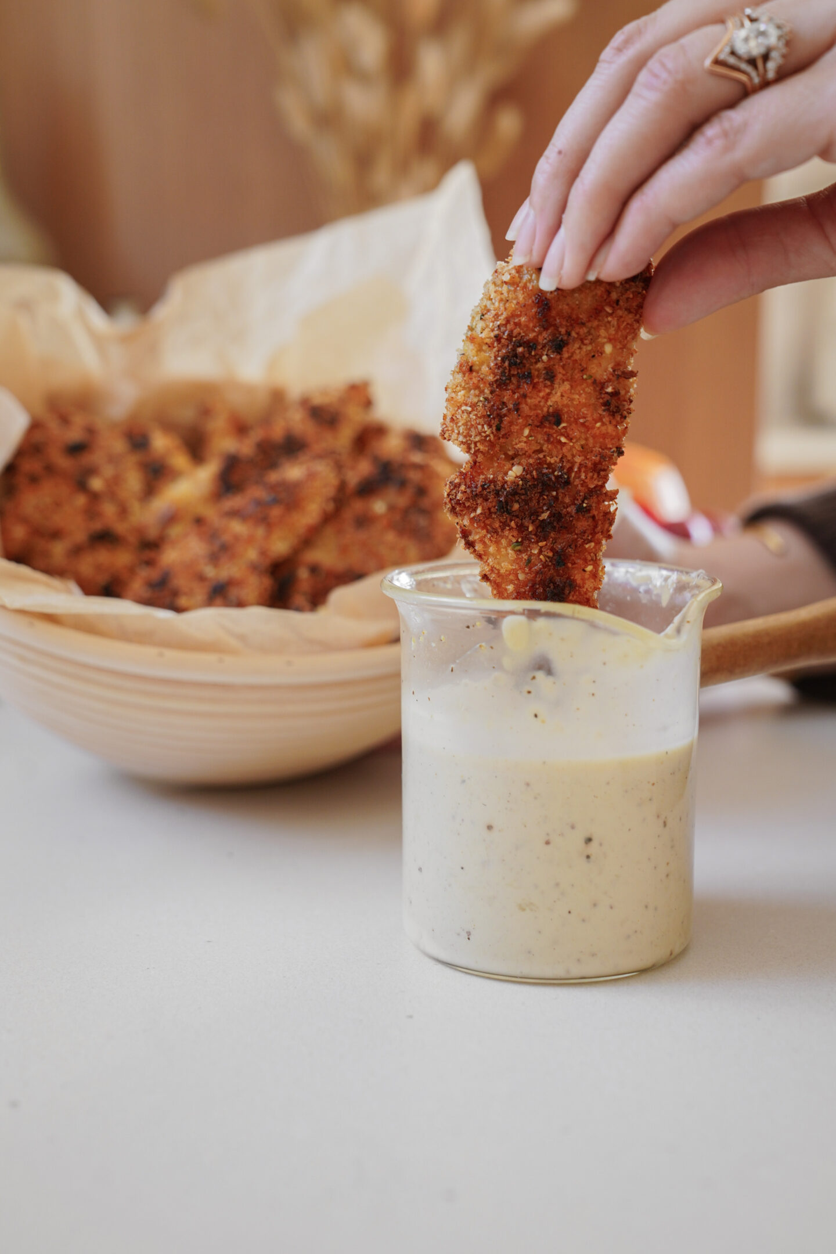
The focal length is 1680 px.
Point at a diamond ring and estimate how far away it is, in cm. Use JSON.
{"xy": [751, 49], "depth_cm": 37.0}
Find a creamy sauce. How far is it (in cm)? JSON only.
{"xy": [547, 860], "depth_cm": 39.7}
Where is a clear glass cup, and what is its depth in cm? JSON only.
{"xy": [548, 771], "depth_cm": 39.5}
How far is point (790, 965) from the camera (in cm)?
41.5
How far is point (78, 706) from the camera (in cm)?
49.9
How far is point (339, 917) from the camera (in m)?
0.446
